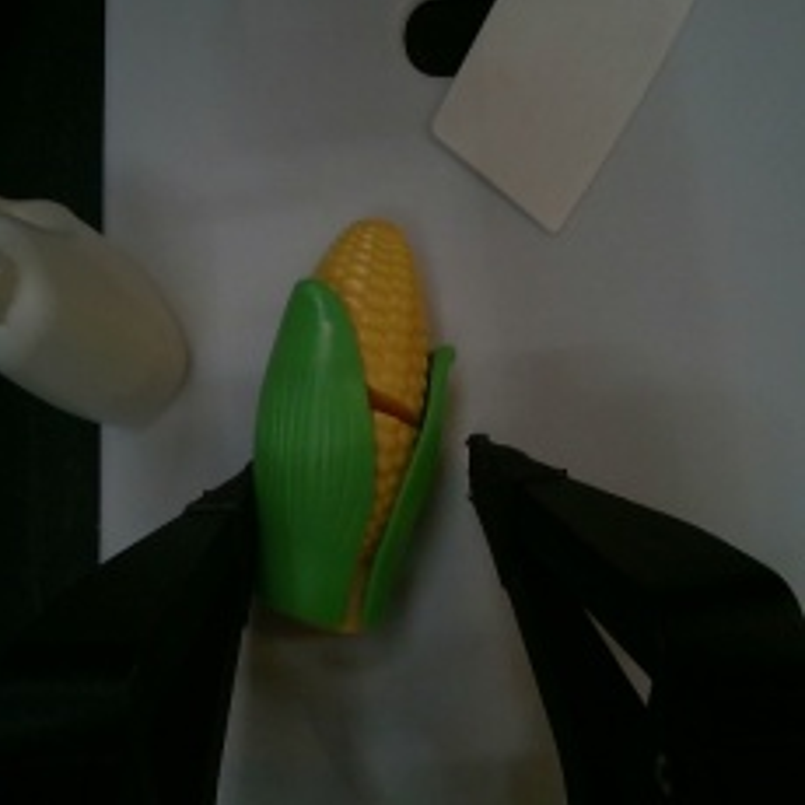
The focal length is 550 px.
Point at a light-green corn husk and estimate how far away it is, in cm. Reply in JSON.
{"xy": [320, 463], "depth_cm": 12.1}
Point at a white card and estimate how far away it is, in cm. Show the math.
Pixel: (575, 96)
Opposite edges: (494, 10), (642, 89)
Size in pixels = sqrt((642 - 494)**2 + (89 - 10)**2) = 168 px
Real size ~ 4.9 cm
Depth = focal length * real size / size in pixels = 550 * 4.9 / 168 = 16.0 cm
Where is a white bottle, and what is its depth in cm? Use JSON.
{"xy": [54, 288], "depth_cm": 10.9}
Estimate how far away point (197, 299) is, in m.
0.16
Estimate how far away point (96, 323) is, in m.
0.12
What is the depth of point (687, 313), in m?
0.16
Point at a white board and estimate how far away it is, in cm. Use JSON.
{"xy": [222, 148], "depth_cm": 16.6}
